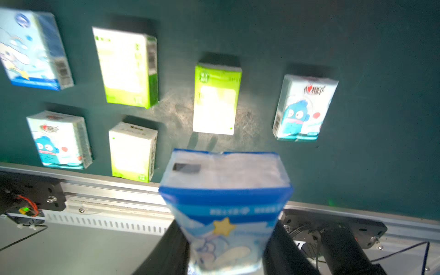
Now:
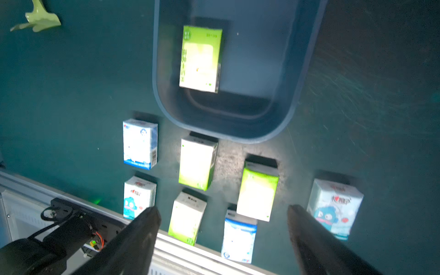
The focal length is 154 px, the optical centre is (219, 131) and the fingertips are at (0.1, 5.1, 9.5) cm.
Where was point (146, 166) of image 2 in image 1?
[51, 85]
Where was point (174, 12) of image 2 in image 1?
out of view
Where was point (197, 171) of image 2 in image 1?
[130, 79]
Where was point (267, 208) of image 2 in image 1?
[230, 117]
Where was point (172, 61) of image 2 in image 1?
out of view
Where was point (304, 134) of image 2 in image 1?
[272, 9]
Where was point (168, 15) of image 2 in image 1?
out of view
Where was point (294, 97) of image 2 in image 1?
out of view
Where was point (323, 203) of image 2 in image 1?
[294, 98]
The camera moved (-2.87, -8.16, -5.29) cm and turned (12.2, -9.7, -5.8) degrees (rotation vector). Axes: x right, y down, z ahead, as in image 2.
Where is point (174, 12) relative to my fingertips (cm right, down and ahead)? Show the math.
In image 1: out of view, so can't triangulate
Depth ≈ 18.8 cm
Right of the camera ≈ -5.4 cm
Down from the camera ≈ -13.5 cm
From the fingertips = (right, down, depth) - fingertips = (-5.4, -13.5, 18.8) - (0.1, 5.1, 9.5) = (-5.5, -18.6, 9.3) cm
Between the fingers? no
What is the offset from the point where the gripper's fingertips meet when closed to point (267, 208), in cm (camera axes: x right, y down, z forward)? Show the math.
In image 1: (230, 117)
Lens distortion: small, but non-square pixels can throw off triangulation
Depth ≈ 23.6 cm
Right of the camera ≈ 7.4 cm
Down from the camera ≈ 11.0 cm
From the fingertips = (right, down, depth) - fingertips = (7.4, 11.0, 23.6) - (0.1, 5.1, 9.5) = (7.3, 5.9, 14.1) cm
Between the fingers? no
